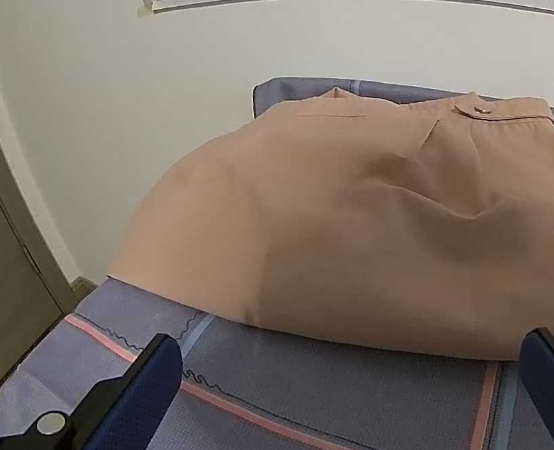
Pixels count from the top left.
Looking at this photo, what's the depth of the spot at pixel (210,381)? 21.8 cm
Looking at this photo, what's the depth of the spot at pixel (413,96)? 38.5 cm
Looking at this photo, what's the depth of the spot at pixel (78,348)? 24.1 cm
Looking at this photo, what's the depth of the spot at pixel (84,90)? 69.4 cm
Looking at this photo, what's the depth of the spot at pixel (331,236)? 24.2 cm
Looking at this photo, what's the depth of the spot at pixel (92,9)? 56.6 cm
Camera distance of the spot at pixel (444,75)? 36.6 cm
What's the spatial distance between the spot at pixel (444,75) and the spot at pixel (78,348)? 38.8 cm
